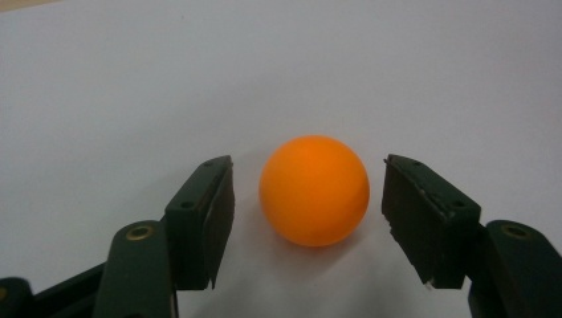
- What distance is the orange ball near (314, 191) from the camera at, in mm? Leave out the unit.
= 93
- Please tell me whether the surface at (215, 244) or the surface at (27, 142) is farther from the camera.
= surface at (27, 142)
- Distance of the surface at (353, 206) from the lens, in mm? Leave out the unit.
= 96
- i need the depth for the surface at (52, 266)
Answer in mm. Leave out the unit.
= 105
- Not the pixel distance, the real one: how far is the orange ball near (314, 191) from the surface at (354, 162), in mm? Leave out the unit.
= 18
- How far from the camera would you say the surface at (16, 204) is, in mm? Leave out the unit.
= 116
